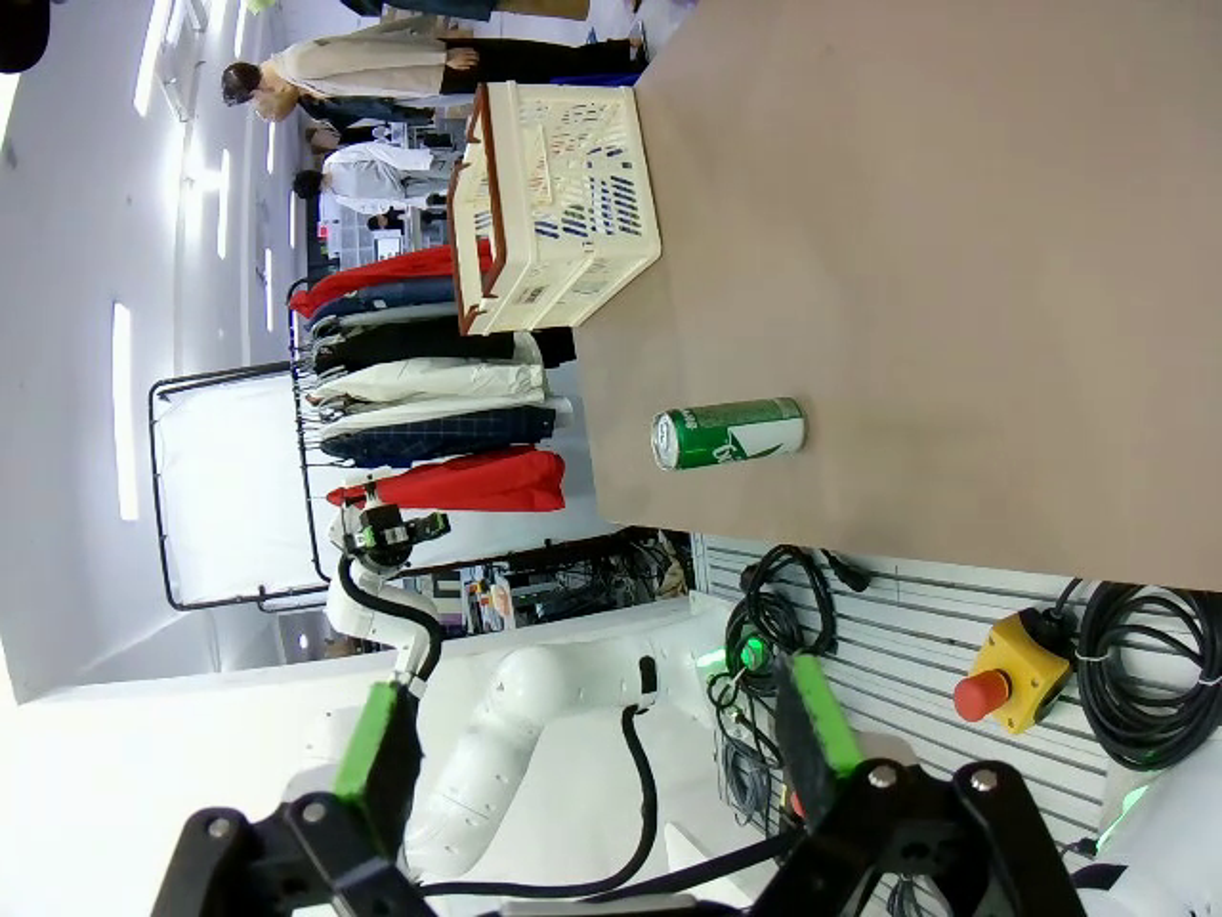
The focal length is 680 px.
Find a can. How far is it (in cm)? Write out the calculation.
Position in the image: (715, 434)
Edges: (651, 443), (805, 421)
Apparent size = √((805 − 651)² + (443 − 421)²) = 156 px
Physical size ≈ 13.9 cm
Depth = focal length × physical size / apparent size = 680 × 13.9 / 156 = 60.6 cm
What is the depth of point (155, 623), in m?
2.89
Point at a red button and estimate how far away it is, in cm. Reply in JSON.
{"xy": [982, 692], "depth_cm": 47.5}
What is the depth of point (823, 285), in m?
0.54
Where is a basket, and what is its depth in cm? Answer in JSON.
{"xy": [548, 182], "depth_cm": 77.3}
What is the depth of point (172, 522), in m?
2.39
